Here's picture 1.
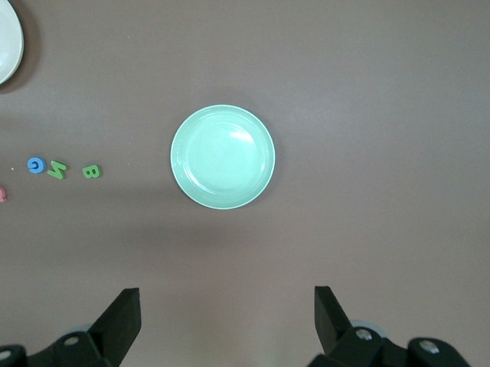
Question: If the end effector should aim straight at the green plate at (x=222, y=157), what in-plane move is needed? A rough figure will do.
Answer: 33 millimeters left; 63 millimeters up

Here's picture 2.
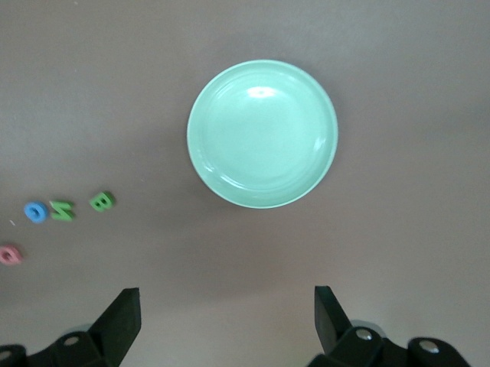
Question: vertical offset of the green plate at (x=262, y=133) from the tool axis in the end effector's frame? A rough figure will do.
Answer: 102 millimeters up

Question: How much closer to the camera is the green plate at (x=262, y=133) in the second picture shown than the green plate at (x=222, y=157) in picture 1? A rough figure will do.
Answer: 172 millimeters

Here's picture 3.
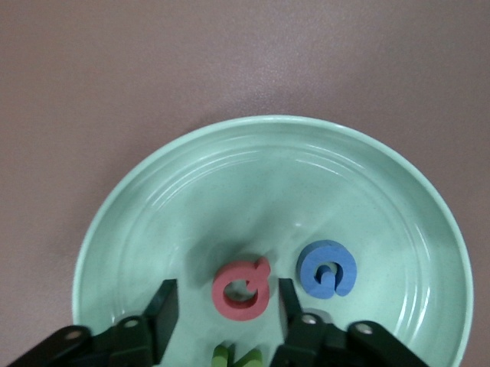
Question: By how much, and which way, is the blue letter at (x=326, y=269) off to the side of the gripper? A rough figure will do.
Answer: 55 millimeters right

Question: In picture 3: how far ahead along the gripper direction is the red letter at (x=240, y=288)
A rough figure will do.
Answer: 6 millimeters

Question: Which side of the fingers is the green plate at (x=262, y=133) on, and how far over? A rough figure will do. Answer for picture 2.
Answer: 35 millimeters right

